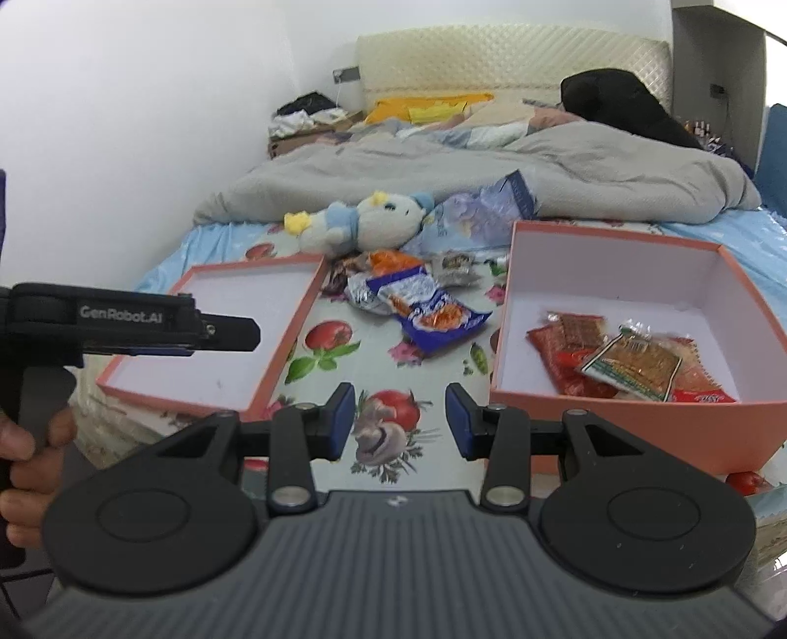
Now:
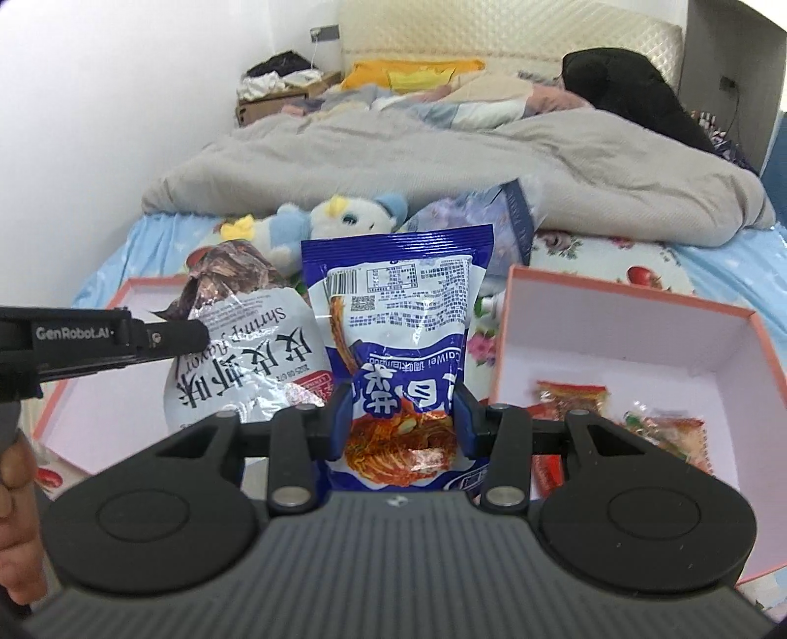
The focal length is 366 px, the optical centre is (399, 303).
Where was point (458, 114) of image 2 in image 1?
[471, 137]
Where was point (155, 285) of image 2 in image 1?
[219, 270]
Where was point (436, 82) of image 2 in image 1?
[451, 113]
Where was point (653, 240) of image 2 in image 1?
[642, 220]
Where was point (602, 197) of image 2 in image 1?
[593, 188]
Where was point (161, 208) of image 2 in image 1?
[215, 218]
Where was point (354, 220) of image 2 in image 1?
[393, 207]
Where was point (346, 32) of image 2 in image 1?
[365, 73]
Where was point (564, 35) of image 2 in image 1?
[562, 63]
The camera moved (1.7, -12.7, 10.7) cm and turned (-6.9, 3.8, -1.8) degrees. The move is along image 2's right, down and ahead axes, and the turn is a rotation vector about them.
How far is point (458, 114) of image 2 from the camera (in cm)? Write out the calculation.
Match in image 1: (471, 137)
Lens distortion: too large to triangulate
Depth by eye ≈ 87.9 cm
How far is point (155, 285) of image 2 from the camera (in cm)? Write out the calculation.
Match in image 1: (219, 270)
Lens distortion: too large to triangulate
Depth by eye ≈ 52.6 cm
